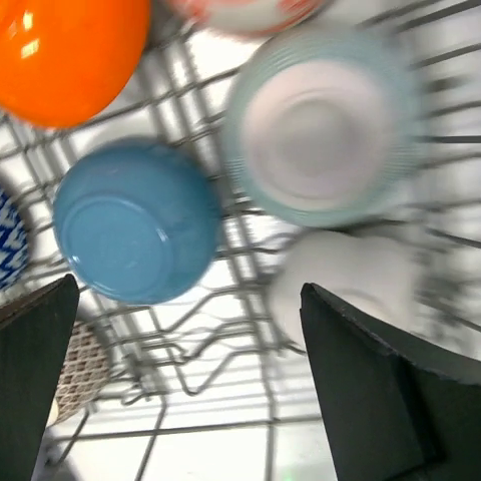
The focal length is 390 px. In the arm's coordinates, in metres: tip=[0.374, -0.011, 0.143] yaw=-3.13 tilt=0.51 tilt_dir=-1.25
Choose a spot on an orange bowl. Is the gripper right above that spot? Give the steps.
Orange bowl: at (52, 60)
Spot straight below the gripper: (230, 197)
Error right in the image ≈ -0.076 m
Error up in the image ≈ 0.082 m
Image right, in the arm's axes = (cos(yaw), sin(yaw)) = (cos(-3.13), sin(-3.13)) = (-1.000, -0.012)
Image up, in the arm's axes = (-sin(yaw), cos(yaw)) = (0.012, -1.000)
Move = error right × image right + error up × image up = -0.076 × (-1.000, -0.012) + 0.082 × (0.012, -1.000) = (0.077, -0.081) m
Target = tip + move = (0.374, -0.011) + (0.077, -0.081) = (0.451, -0.092) m
Distance to move = √(0.077² + (-0.081)²) = 0.112 m
Lined up (within 0.02 m)? 0.112 ≥ 0.02, so no
